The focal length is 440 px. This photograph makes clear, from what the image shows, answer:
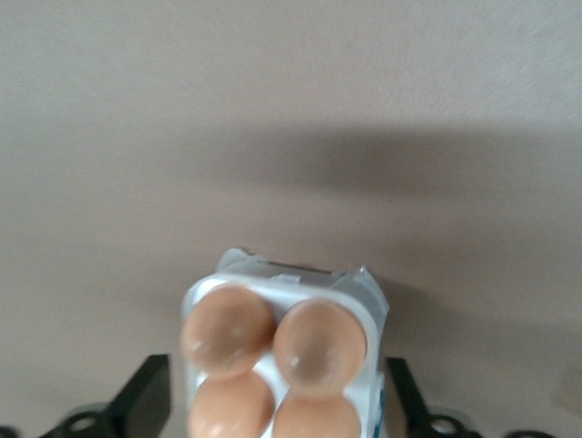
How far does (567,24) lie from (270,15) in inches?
5.11

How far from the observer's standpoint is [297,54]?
0.212 meters

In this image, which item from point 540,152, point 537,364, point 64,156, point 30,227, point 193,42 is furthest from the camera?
point 30,227

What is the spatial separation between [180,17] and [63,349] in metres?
0.244

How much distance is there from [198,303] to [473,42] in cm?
16.9

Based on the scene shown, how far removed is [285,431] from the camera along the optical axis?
0.200 m

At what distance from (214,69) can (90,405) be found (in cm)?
25.5

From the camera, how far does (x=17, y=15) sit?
10.52 inches

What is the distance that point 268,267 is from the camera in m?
0.231

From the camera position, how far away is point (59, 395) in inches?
13.27

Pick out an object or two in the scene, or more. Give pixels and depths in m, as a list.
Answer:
- box (373, 305): 0.210 m
- eggs (318, 346): 0.183 m

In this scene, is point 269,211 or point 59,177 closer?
point 269,211

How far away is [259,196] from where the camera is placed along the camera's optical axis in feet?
0.778

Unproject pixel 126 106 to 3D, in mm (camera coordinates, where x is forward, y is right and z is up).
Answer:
(254, -94, 64)

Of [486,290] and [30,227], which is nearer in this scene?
[486,290]

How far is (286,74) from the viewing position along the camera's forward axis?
216 millimetres

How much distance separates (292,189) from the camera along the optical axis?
230mm

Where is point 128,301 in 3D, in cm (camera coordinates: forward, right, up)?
(28.9, -10.5, -5.3)
